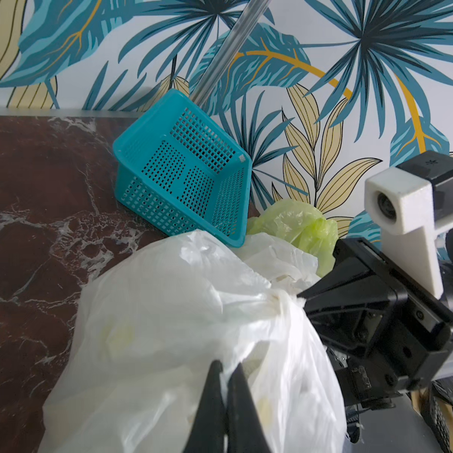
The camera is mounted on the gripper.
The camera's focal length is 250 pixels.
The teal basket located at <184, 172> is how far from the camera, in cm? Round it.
Its depth is about 64 cm.

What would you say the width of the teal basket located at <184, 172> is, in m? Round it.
The teal basket located at <184, 172>: about 0.26 m.

